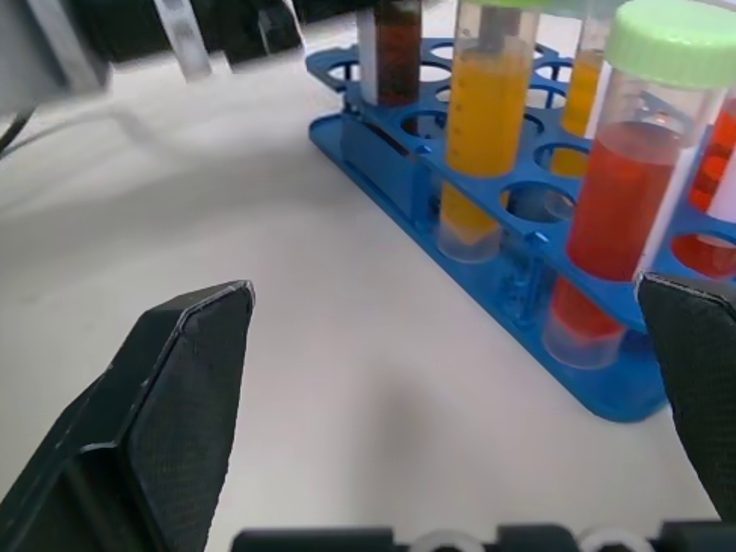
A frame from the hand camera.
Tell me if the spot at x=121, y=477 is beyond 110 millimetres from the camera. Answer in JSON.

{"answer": false}

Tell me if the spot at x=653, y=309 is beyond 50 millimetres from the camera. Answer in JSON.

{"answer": true}

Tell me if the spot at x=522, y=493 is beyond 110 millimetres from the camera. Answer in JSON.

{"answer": true}

